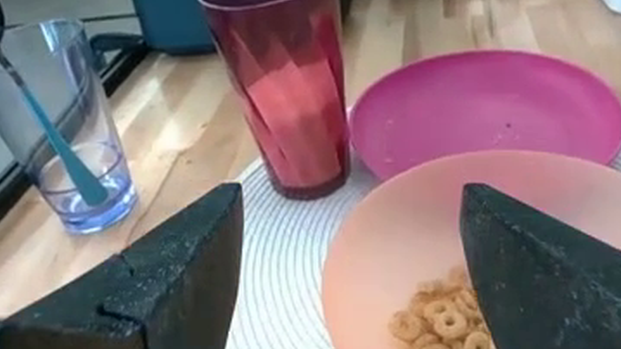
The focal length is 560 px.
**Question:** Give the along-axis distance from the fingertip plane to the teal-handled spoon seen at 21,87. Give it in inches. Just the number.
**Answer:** 9.7

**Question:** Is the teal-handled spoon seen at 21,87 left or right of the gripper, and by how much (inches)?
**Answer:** left 7.6

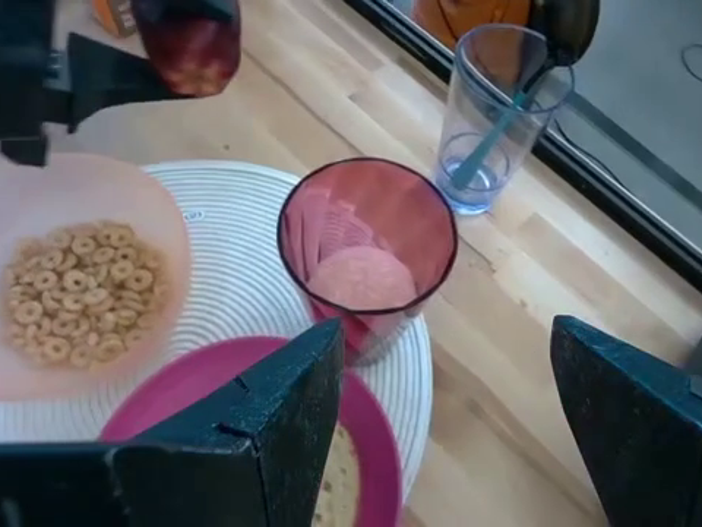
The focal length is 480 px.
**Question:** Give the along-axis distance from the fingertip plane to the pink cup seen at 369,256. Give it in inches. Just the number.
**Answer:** 8.6

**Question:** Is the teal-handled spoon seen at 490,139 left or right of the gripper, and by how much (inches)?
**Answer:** right 1.9

